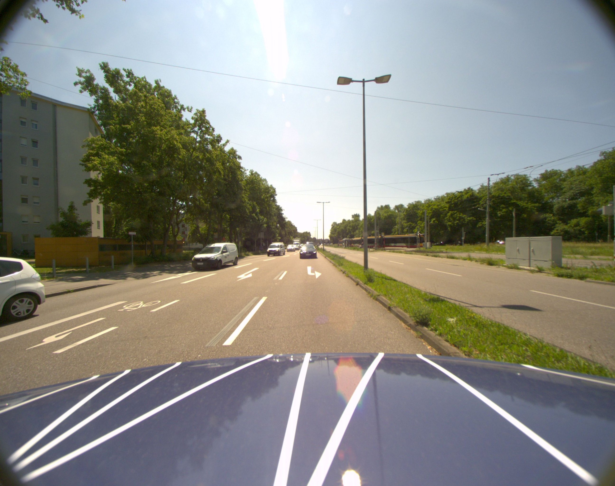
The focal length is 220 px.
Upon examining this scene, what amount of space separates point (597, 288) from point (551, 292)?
225cm

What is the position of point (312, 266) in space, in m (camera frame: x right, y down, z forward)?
(0.24, 1.51, 15.17)

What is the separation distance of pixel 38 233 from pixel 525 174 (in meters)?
120

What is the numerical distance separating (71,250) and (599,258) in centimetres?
4066

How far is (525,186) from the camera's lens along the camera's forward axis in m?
70.5

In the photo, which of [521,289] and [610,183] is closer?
[521,289]

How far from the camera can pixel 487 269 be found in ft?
42.2

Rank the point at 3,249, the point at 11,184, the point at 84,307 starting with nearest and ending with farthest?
the point at 84,307
the point at 11,184
the point at 3,249

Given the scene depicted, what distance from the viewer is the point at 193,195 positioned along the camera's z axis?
23040mm

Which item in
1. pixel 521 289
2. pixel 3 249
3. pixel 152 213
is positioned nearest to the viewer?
pixel 521 289

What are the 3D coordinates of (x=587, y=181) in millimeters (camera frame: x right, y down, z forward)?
(67233, -15288, 52031)

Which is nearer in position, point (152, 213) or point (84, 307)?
point (84, 307)

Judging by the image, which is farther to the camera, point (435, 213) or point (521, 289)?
point (435, 213)

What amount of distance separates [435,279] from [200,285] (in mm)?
10309

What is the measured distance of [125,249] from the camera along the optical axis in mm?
19274

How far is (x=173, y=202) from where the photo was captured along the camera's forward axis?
2418cm

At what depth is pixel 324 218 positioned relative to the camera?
37.7 metres

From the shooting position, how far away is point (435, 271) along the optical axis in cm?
1235

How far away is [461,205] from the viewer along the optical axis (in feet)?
195

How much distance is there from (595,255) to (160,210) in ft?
117

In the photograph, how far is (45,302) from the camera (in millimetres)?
5434

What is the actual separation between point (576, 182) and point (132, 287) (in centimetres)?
9358

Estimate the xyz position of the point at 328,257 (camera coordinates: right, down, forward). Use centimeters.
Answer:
(199, 121, 2190)
